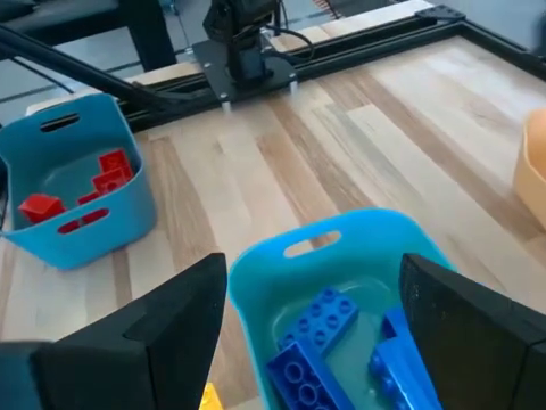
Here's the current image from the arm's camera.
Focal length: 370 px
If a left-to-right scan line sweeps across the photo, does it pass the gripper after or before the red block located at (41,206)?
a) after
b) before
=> a
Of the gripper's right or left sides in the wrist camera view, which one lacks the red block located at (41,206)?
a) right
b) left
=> a
